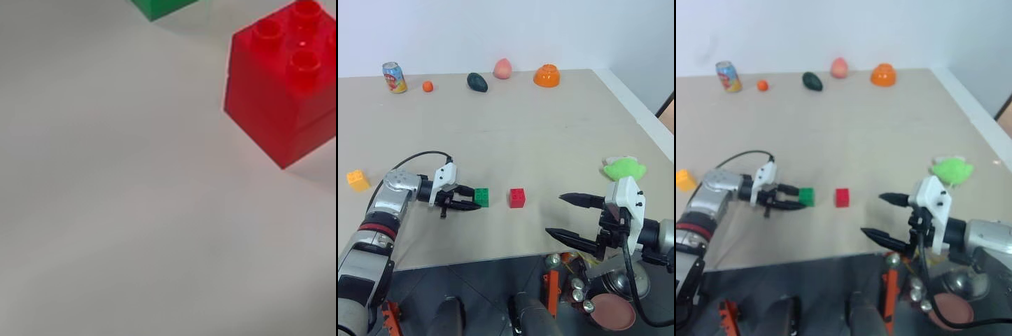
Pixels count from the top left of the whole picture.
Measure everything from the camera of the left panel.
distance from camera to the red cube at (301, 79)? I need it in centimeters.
19.0 cm from the camera.
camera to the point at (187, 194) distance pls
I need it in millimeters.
Close to 209 mm.
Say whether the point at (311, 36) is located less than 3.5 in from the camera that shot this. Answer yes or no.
No
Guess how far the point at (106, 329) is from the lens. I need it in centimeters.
Estimated at 18.6 cm.
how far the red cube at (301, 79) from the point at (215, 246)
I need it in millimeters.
Roughly 54 mm in a straight line.
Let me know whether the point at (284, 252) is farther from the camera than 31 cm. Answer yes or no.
No
